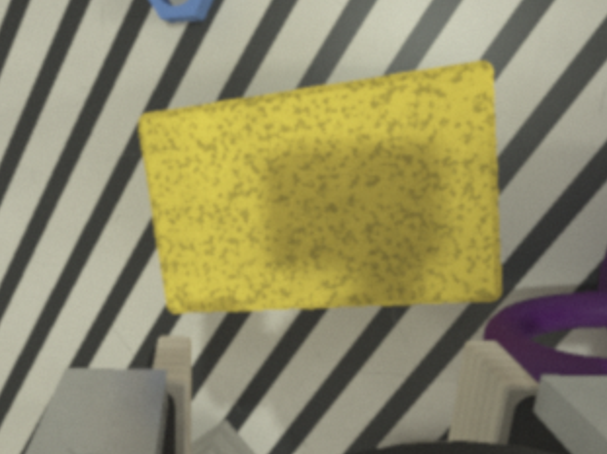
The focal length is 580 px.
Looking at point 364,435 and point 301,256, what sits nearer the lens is point 301,256.
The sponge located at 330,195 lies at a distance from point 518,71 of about 3 in.
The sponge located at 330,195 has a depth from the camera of 6 in.
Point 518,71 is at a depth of 7 in.
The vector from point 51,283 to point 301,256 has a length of 4 in.
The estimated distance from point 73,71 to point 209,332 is 4 in.
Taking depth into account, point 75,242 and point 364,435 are 5 in apart.
